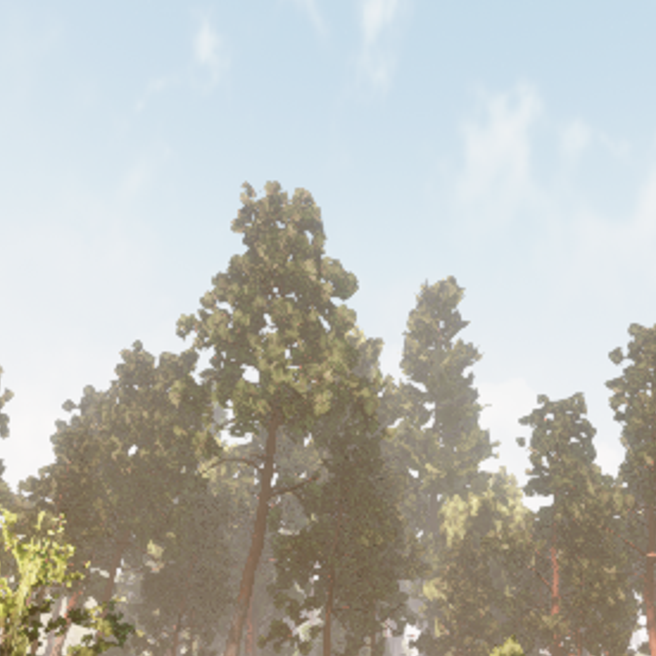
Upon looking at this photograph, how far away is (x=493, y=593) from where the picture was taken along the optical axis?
2716 inches

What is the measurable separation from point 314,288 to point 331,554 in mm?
24690

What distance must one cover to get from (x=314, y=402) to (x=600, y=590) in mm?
28746

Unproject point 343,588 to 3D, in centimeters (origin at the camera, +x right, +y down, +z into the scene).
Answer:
(141, 2356, 6563)

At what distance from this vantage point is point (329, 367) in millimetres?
65623

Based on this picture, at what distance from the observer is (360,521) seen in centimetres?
6473

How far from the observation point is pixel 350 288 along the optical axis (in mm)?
72397

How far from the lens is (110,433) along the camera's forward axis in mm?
71449

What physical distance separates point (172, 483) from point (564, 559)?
36.5 meters

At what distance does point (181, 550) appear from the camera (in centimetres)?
7138

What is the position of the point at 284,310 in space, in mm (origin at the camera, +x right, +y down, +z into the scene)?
(-3846, -1039, 67630)

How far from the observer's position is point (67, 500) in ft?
203

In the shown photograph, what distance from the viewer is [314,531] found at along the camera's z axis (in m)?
63.6

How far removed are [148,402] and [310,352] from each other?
57.9ft

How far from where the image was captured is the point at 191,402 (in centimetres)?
6580

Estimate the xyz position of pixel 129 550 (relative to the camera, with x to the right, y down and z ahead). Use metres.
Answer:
(-20.48, 23.48, 76.77)

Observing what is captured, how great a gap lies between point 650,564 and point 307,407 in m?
33.5
